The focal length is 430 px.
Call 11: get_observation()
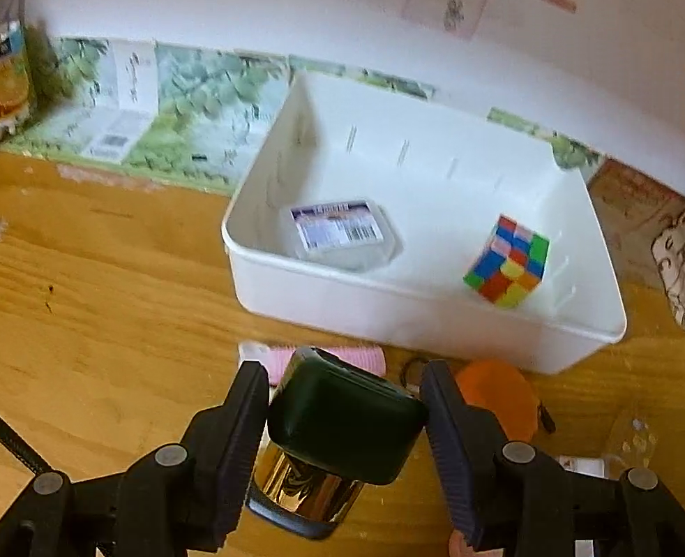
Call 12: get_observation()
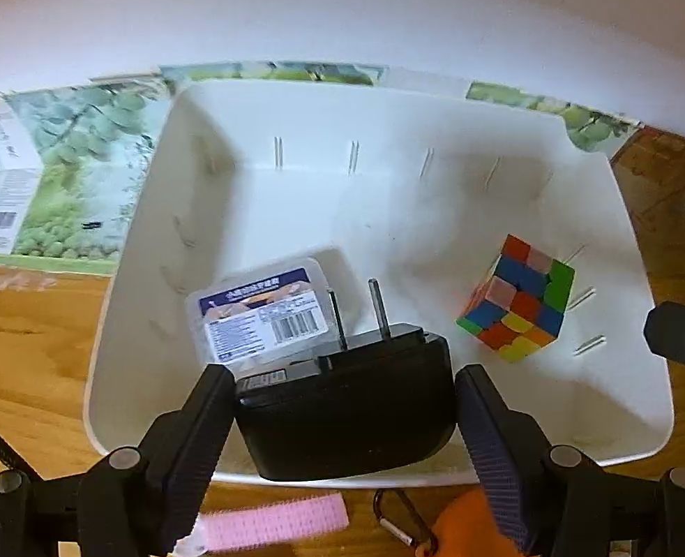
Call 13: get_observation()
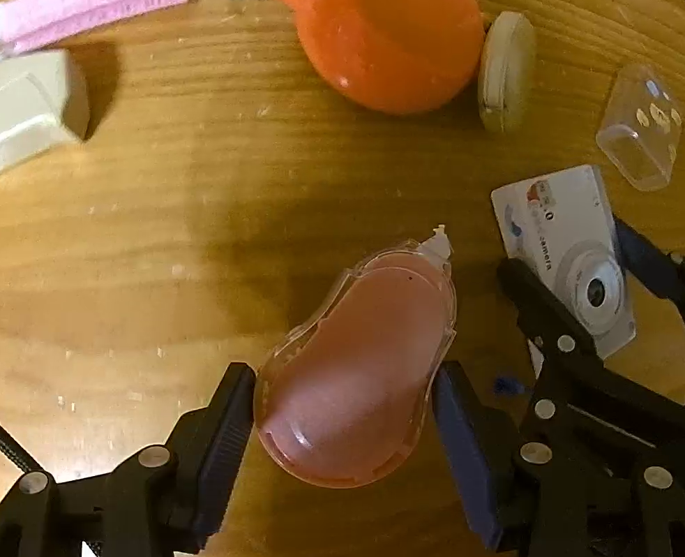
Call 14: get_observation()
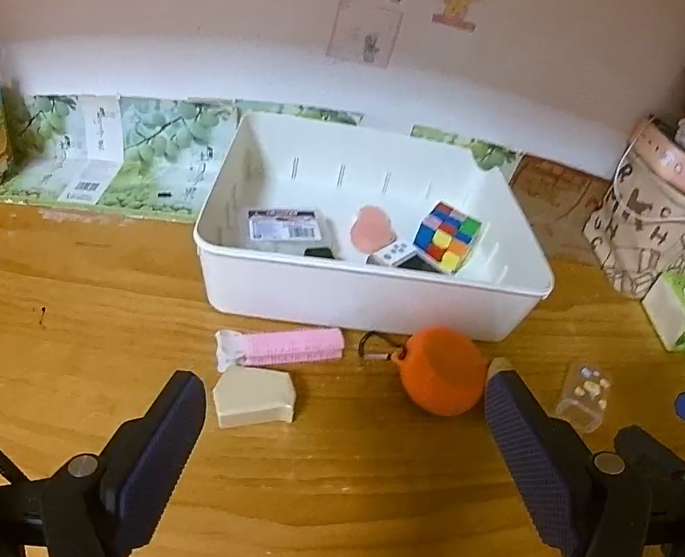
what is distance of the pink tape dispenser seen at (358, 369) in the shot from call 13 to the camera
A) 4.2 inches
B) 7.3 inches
A
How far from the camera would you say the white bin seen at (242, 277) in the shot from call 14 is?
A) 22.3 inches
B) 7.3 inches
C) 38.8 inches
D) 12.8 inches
D
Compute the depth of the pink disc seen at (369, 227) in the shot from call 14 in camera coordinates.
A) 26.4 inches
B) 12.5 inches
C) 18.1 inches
C
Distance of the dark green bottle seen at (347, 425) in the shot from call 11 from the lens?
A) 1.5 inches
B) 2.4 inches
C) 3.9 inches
C
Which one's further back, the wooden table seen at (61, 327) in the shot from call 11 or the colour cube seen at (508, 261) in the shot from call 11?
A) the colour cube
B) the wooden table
A
